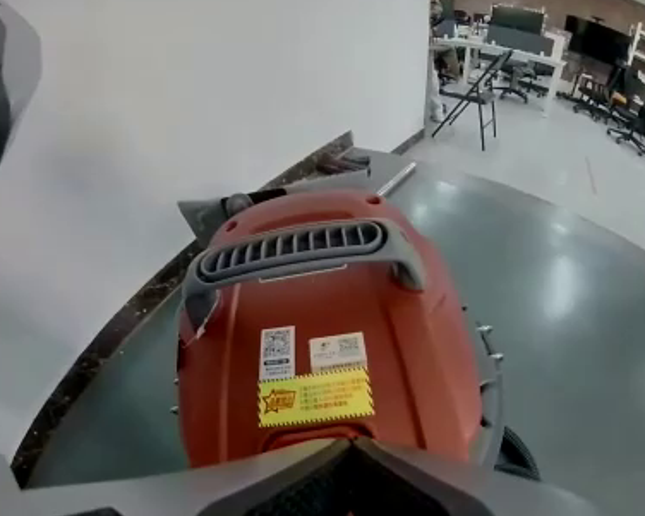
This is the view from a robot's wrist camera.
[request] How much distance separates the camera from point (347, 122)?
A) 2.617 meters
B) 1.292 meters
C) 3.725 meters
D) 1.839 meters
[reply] B) 1.292 meters
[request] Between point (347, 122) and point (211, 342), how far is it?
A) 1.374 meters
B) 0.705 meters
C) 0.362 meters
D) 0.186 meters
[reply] A) 1.374 meters
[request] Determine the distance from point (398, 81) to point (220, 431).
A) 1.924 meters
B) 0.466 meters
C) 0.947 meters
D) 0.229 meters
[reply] A) 1.924 meters
